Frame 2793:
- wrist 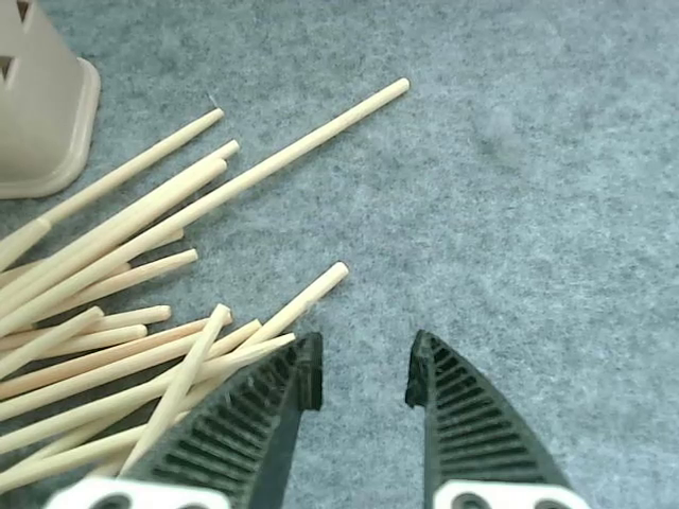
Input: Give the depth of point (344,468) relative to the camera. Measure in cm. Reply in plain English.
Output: Approximately 14.8 centimetres.
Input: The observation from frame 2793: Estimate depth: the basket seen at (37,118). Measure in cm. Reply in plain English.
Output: The basket seen at (37,118) sits about 17.3 centimetres away.
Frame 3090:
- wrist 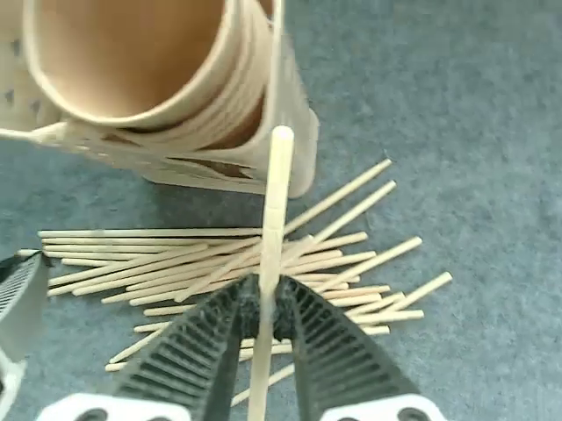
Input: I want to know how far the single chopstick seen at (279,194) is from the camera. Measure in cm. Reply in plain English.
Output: The depth is 12.2 centimetres.
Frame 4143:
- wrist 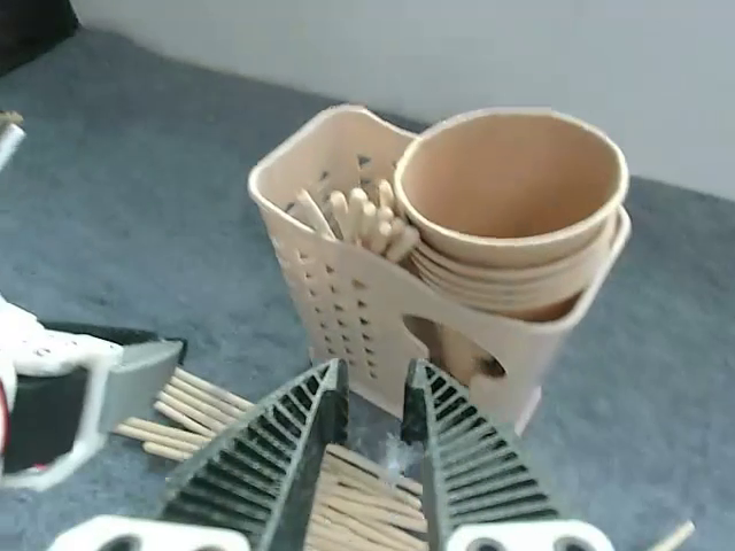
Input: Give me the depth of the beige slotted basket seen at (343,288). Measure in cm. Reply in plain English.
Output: Estimated at 23.1 centimetres.
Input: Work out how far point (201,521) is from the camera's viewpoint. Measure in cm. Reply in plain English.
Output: That's 7.8 centimetres.
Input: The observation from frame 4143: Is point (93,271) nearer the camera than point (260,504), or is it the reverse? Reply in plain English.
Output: Point (260,504) is nearer.
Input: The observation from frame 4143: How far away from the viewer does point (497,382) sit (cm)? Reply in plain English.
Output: Looks like 21.3 centimetres.
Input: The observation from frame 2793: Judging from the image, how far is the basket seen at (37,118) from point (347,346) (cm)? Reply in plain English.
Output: They're about 13.9 centimetres apart.
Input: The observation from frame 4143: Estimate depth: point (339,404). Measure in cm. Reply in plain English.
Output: 12.0 centimetres or so.
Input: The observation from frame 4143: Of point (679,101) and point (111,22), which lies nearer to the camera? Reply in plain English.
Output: Closer: point (679,101)
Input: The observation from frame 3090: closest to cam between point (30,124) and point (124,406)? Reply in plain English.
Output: That would be point (124,406).
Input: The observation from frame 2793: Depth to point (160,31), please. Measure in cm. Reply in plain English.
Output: It's roughly 22.6 centimetres from the lens.
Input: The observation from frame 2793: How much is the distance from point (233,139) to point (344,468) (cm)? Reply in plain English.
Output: They're about 13.3 centimetres apart.
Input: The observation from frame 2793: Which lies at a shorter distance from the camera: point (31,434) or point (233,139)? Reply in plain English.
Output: It looks like point (31,434) is nearer.
